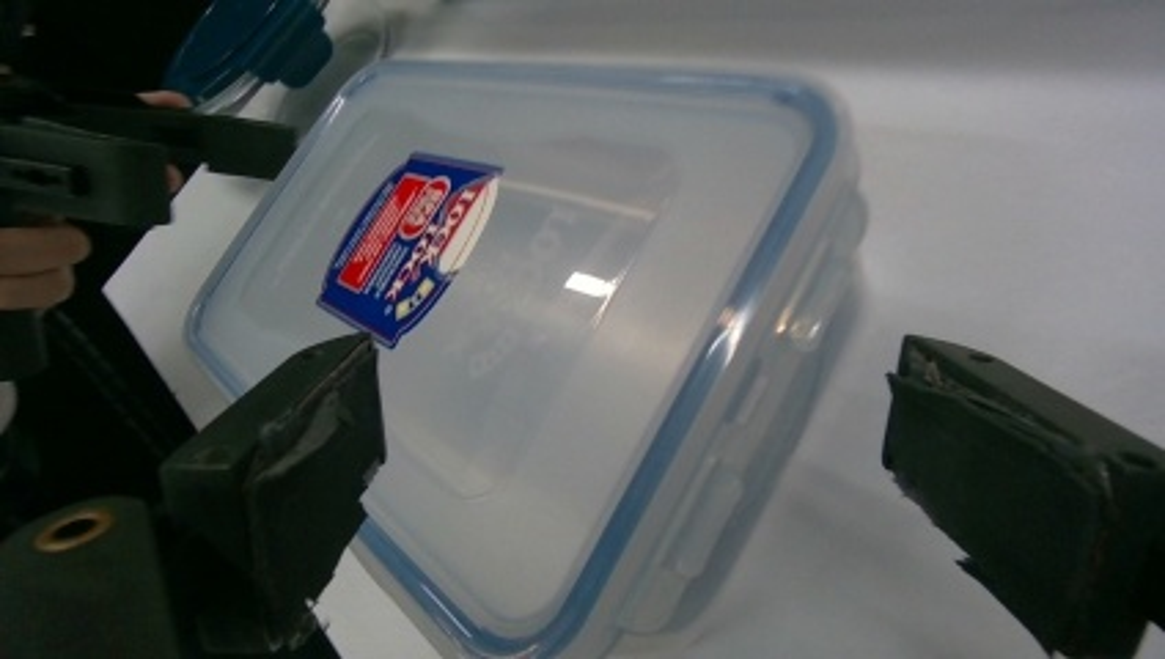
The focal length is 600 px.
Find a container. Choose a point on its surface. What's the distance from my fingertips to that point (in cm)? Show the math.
Where the fingertips would meet: pixel (628, 363), depth ~ 11.2 cm
Container: pixel (581, 226), depth ~ 12.3 cm
Ahead = object depth - fingertip depth = 12.3 - 11.2 = 1.1 cm
Right of the fingertips ~ -0.9 cm
Down from the fingertips ~ -2.8 cm
Distance = sqrt(ahead**2 + right**2 + down**2) = sqrt(1.1**2 + (-0.9)**2 + (-2.8)**2) = 3.1 cm
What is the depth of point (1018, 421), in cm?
6.9
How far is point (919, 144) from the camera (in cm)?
17.0
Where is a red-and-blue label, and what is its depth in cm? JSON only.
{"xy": [419, 226], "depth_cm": 15.3}
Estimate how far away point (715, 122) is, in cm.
11.6
